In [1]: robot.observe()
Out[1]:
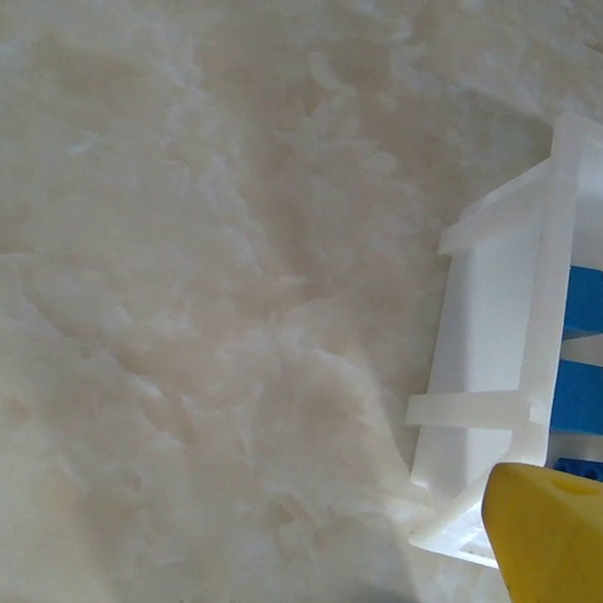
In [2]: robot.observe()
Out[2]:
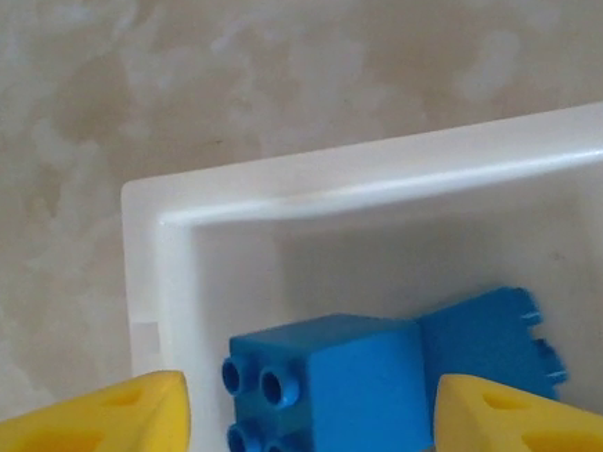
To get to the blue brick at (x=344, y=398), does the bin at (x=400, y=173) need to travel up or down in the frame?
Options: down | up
down
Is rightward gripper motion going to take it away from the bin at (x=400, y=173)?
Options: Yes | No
No
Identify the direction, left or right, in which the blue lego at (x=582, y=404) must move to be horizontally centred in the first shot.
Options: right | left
left
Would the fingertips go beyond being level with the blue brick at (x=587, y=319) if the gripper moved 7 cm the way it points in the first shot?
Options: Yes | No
No
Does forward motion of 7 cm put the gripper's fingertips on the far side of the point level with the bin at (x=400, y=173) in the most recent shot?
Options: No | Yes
Yes
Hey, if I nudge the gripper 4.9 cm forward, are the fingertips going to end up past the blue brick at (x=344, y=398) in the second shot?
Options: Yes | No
Yes
